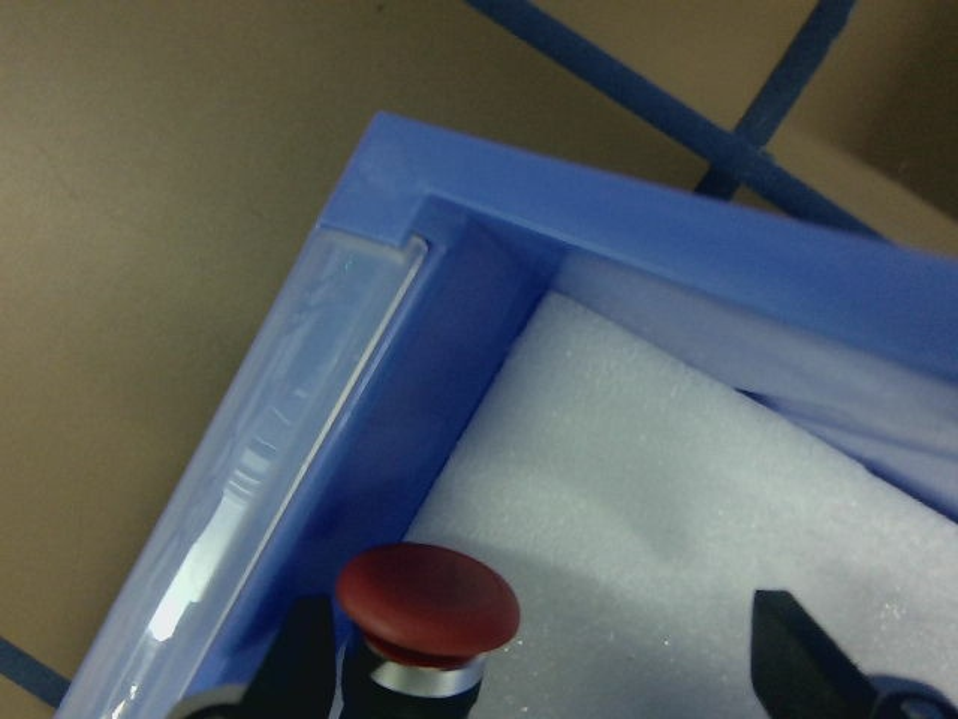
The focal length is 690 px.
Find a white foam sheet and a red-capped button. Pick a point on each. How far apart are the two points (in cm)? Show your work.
White foam sheet: at (633, 493), depth ~ 17.1 cm
Red-capped button: at (427, 605), depth ~ 13.3 cm
Gap in the image plane ~ 5.0 cm
Depth gap = 17.1 - 13.3 = 3.8 cm
Straight-line distance = sqrt(gap in the image plane**2 + depth gap**2) = sqrt(5.0**2 + 3.8**2) = 6.3 cm
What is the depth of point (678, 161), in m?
0.196
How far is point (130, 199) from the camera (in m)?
0.198
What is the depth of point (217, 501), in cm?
14.4
